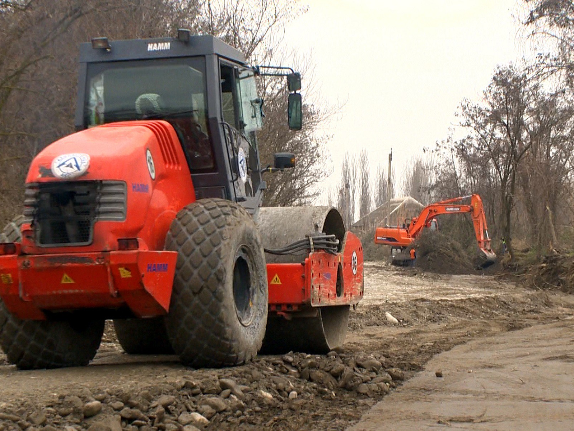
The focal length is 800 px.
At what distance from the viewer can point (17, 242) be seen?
630cm

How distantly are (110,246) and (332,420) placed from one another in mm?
2074

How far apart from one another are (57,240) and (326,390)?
8.26ft

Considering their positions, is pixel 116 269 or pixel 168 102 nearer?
pixel 116 269

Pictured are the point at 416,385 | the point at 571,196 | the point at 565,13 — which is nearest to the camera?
the point at 416,385

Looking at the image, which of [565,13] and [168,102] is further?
[565,13]

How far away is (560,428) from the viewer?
18.2 feet

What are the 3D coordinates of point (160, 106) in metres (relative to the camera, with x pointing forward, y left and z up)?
(7.41, 1.17, 1.00)

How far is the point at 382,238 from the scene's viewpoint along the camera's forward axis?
32.9m

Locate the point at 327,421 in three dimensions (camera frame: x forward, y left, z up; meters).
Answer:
(5.88, -0.30, -1.50)

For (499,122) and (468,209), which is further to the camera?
(499,122)

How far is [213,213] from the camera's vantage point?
6.47 meters

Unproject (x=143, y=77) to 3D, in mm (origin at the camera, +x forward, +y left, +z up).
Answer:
(7569, 1350, 1292)

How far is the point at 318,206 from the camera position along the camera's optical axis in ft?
29.0

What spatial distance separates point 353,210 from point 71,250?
70265mm

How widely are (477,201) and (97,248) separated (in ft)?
86.2

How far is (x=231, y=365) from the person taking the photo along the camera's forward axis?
6.52 metres

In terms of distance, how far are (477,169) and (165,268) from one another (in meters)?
39.2

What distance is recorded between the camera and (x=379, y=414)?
6135mm

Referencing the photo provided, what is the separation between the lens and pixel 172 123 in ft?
24.0

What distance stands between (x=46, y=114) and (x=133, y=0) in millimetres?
3496

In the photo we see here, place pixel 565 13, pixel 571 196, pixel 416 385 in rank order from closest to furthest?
pixel 416 385, pixel 565 13, pixel 571 196

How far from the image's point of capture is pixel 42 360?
21.9 ft
